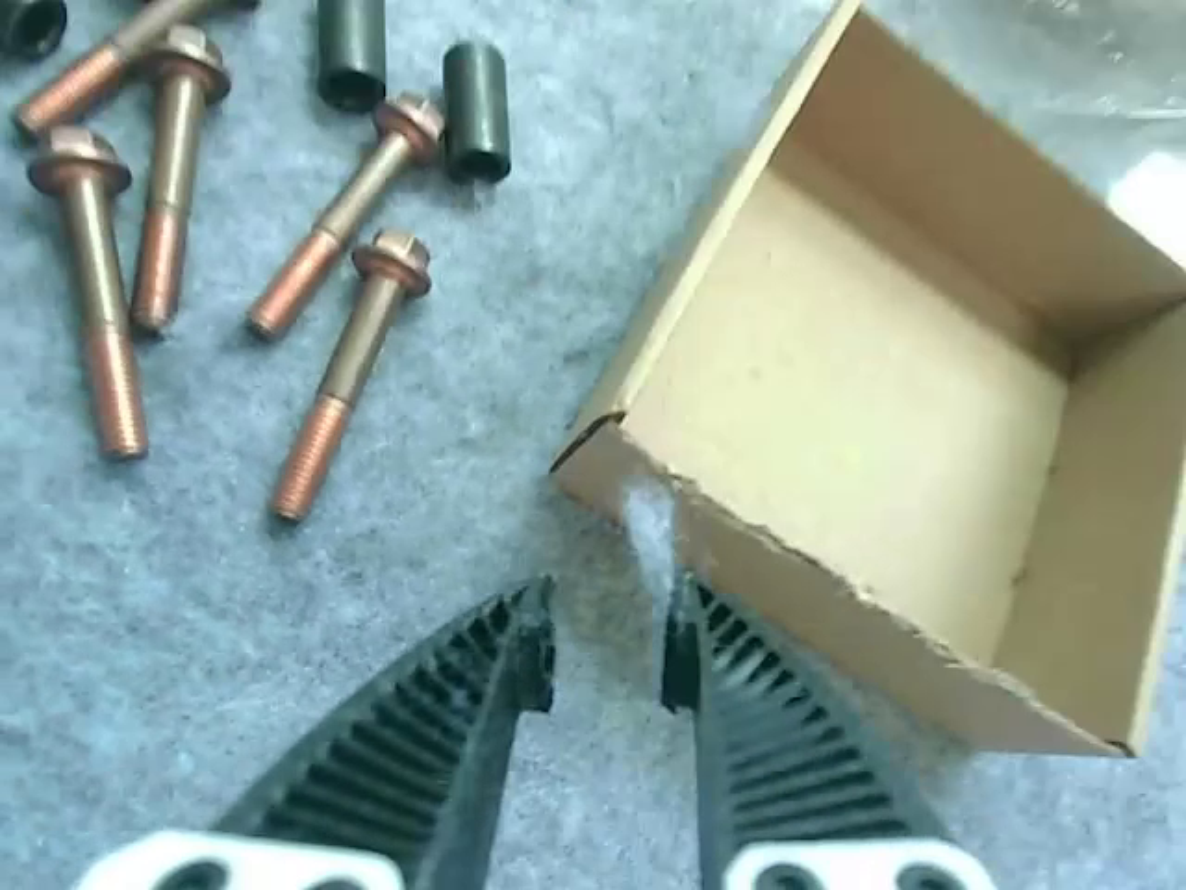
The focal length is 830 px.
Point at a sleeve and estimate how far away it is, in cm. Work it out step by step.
Position in the image: (477, 110)
Endpoints: (477, 41), (477, 180)
Size in pixels = 180 - 41 = 139 px
Real size ~ 3.7 cm
Distance from the camera = focal length * real size / size in pixels = 830 * 3.7 / 139 = 22.1 cm
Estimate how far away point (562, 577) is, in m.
0.213
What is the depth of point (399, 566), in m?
0.200
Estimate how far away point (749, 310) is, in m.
0.256
